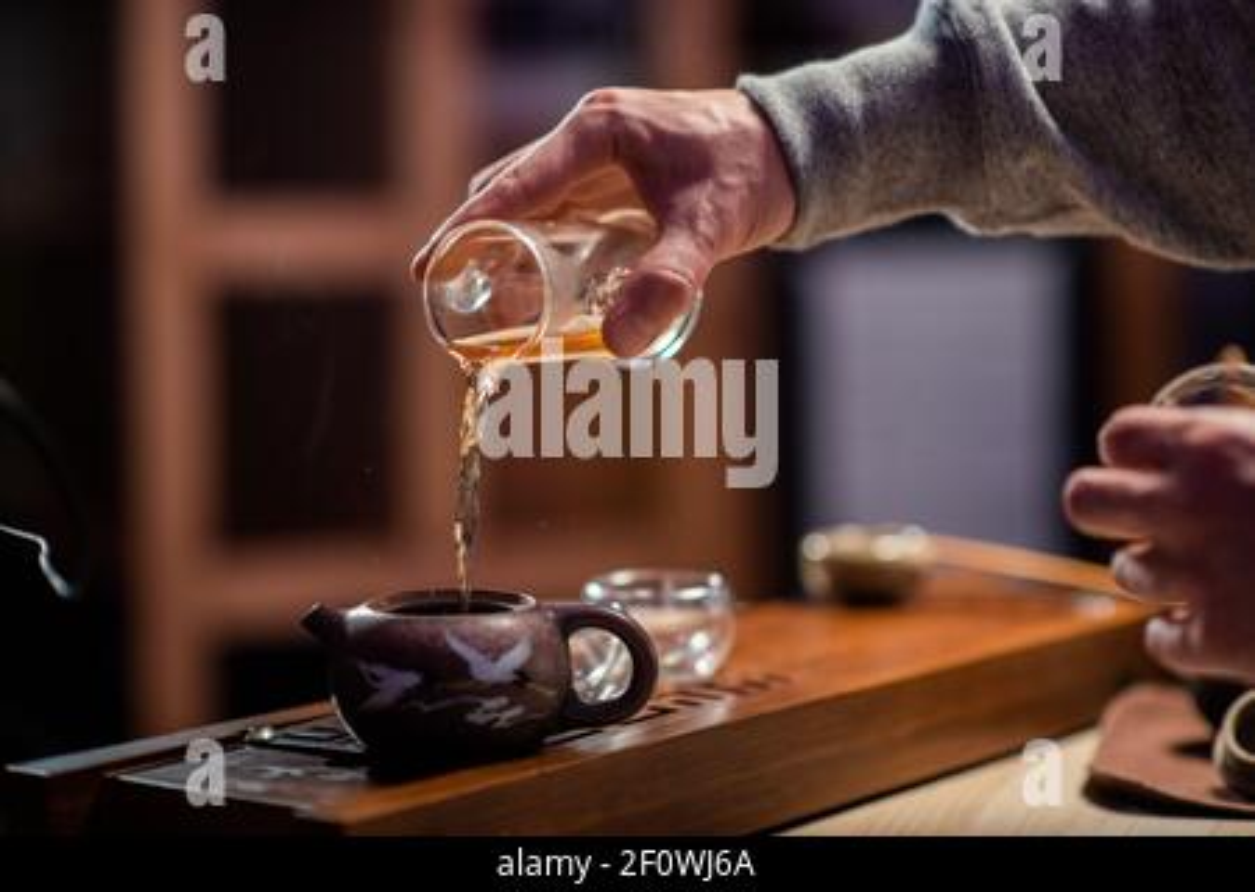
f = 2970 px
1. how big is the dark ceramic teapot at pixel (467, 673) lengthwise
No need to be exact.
approximately 12 cm
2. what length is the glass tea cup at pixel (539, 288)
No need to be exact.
approximately 11 cm
